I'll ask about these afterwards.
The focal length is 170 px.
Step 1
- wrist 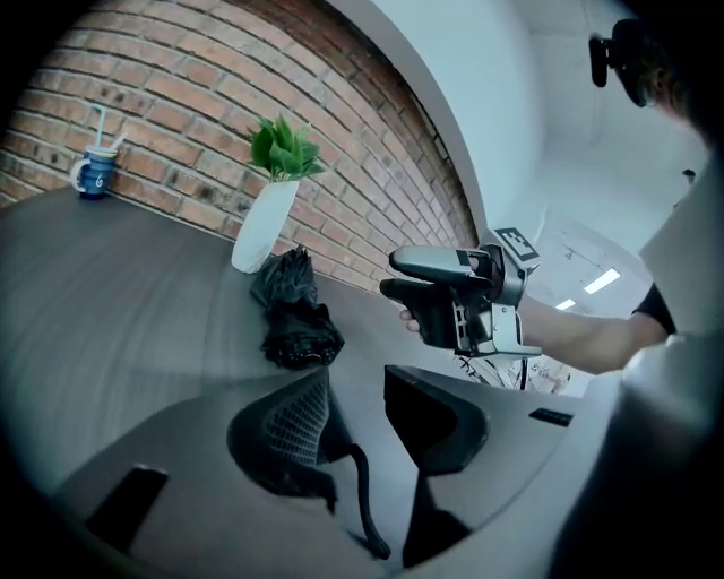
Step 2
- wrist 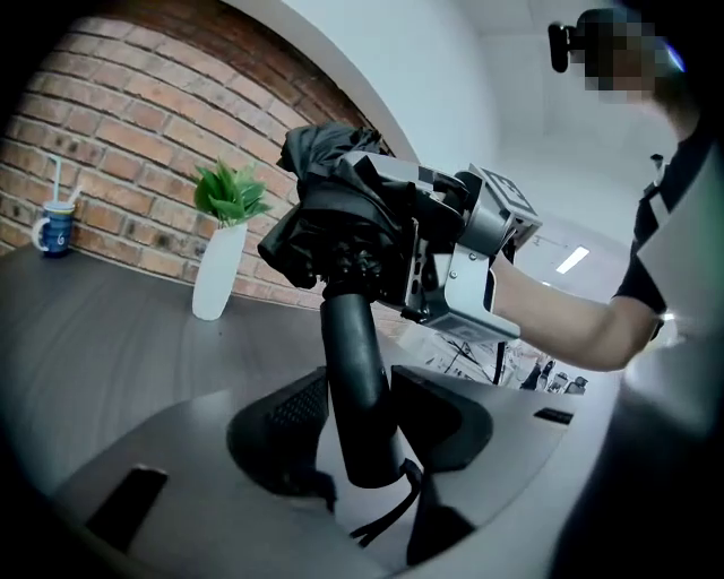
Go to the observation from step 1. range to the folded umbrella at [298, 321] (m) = 0.189
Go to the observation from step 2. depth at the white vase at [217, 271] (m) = 0.268
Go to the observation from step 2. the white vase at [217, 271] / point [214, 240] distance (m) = 0.060
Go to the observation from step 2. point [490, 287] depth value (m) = 0.113
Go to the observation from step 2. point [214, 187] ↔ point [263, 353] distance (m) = 0.312
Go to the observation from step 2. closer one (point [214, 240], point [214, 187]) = point [214, 187]
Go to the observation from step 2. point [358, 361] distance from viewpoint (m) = 0.069
